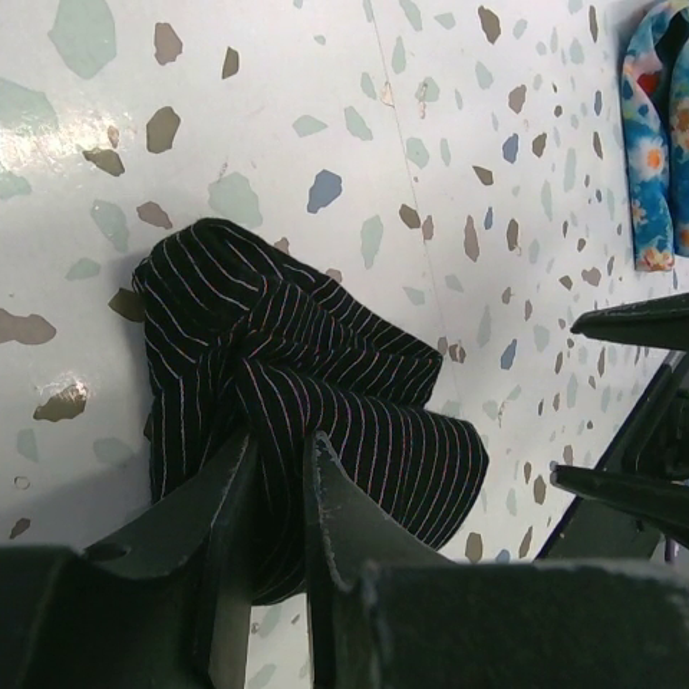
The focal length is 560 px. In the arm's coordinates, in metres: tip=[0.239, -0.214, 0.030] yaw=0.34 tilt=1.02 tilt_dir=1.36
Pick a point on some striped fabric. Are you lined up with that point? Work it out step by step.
Striped fabric: pixel (260, 343)
Spot straight below the gripper: (226, 428)
Gap right in the image ≈ -0.002 m
Gap up in the image ≈ 0.026 m
Image right, in the arm's axes = (cos(yaw), sin(yaw)) = (cos(0.34), sin(0.34)) = (0.943, 0.333)
Image up, in the arm's axes = (-sin(yaw), cos(yaw)) = (-0.333, 0.943)
Move = gap right × image right + gap up × image up = -0.002 × (0.943, 0.333) + 0.026 × (-0.333, 0.943) = (-0.011, 0.024) m
Target = tip + move = (0.239, -0.214) + (-0.011, 0.024) = (0.228, -0.190) m
Distance to move = √((-0.011)² + 0.024²) = 0.026 m
Lined up (within 0.02 m)? 0.026 ≥ 0.02, so no
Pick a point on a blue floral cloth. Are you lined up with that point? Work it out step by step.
Blue floral cloth: pixel (683, 58)
Spot straight below the gripper: (226, 428)
Gap right in the image ≈ 0.317 m
Gap up in the image ≈ 0.204 m
Image right, in the arm's axes = (cos(yaw), sin(yaw)) = (cos(0.34), sin(0.34)) = (0.943, 0.333)
Image up, in the arm's axes = (-sin(yaw), cos(yaw)) = (-0.333, 0.943)
Move = gap right × image right + gap up × image up = 0.317 × (0.943, 0.333) + 0.204 × (-0.333, 0.943) = (0.231, 0.298) m
Target = tip + move = (0.239, -0.214) + (0.231, 0.298) = (0.470, 0.084) m
Distance to move = √(0.231² + 0.298²) = 0.377 m
Lined up (within 0.02 m)? 0.377 ≥ 0.02, so no
